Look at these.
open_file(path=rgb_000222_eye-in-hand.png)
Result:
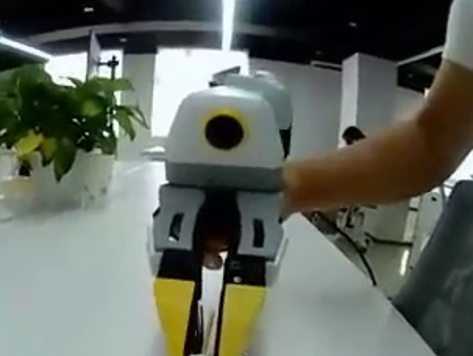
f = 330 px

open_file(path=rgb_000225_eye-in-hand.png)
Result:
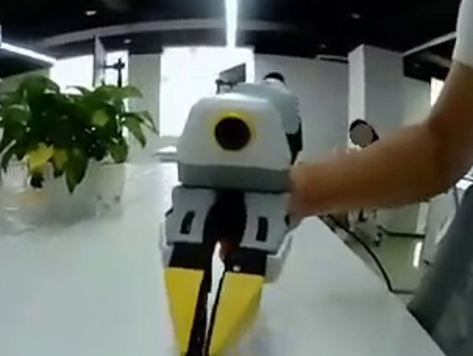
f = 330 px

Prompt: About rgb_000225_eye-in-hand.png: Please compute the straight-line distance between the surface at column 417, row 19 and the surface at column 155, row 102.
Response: About 460cm

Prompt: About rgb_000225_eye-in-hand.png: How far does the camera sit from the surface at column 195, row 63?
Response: About 579cm

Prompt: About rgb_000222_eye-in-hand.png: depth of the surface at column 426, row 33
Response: About 395cm

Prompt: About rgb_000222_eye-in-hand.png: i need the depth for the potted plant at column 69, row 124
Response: About 60cm

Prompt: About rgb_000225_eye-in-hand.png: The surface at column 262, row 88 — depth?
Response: About 25cm

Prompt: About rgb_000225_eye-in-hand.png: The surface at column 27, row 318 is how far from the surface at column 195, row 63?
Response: About 599cm

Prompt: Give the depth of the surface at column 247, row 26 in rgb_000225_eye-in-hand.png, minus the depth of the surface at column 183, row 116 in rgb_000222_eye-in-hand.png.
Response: 482cm

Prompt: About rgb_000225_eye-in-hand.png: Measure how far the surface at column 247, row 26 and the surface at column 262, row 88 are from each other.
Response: About 538cm

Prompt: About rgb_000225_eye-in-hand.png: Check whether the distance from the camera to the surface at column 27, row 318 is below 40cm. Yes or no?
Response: Yes

